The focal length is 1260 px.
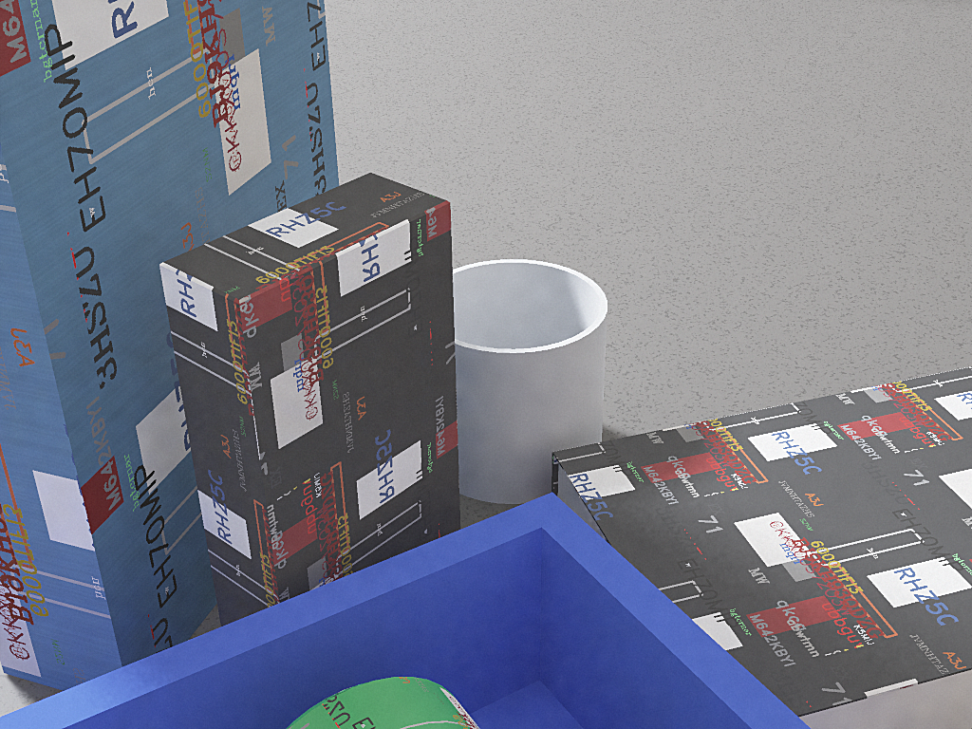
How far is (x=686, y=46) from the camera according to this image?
1084 mm

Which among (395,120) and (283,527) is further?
(395,120)

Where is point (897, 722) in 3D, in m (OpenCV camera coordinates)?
(0.139, 0.121, 0.426)

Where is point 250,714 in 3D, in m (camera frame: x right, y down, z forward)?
(-0.073, 0.108, 0.389)

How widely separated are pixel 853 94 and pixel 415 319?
0.674 metres

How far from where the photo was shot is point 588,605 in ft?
1.348

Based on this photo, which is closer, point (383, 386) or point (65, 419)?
point (65, 419)

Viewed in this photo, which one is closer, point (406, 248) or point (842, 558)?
point (406, 248)

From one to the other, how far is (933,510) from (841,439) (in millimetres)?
53

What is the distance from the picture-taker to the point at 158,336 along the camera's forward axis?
0.428 meters

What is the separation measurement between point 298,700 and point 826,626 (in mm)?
183

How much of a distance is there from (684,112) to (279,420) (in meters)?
0.644

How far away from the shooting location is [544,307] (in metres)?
0.588

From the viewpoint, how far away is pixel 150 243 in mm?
414

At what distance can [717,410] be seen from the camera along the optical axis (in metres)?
0.614

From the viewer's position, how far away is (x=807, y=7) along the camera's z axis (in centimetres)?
117.5

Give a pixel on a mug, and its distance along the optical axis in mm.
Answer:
[525, 384], 521 mm

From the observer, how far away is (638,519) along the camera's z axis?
0.489 m
